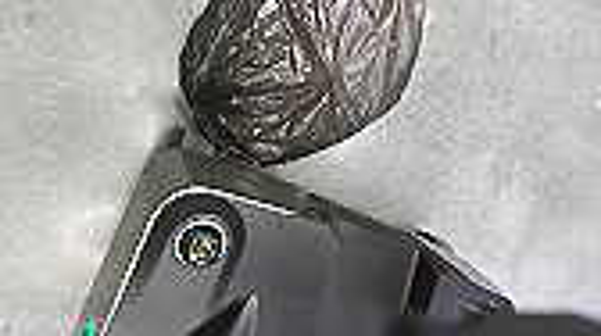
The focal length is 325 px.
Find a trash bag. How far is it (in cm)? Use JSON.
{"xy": [298, 77], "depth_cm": 42.4}
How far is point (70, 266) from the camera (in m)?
0.586
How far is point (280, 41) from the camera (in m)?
0.406
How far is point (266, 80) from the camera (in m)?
0.425
